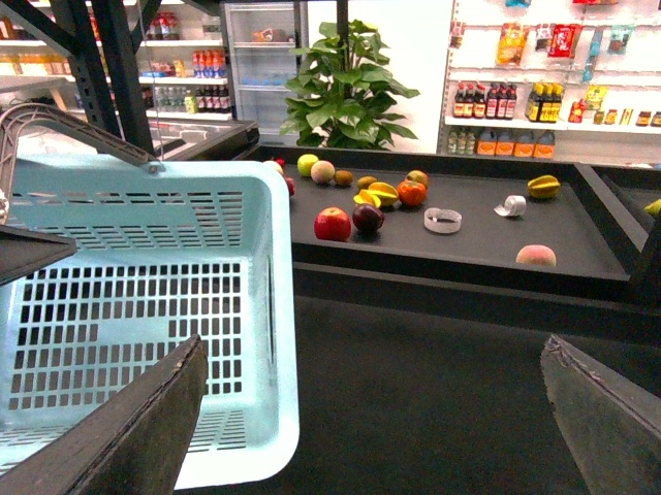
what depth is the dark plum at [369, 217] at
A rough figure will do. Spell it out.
one hundred nine centimetres
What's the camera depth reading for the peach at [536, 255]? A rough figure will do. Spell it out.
ninety-one centimetres
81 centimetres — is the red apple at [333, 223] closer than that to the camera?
nope
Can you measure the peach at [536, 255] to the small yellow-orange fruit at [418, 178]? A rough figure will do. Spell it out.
forty-eight centimetres
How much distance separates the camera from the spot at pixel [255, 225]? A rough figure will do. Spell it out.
forty-six centimetres
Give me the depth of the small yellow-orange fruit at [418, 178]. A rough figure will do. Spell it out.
one hundred twenty-nine centimetres
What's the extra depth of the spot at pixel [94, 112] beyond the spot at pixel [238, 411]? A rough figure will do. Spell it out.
thirty-four centimetres
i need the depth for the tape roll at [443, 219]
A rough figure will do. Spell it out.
one hundred fourteen centimetres
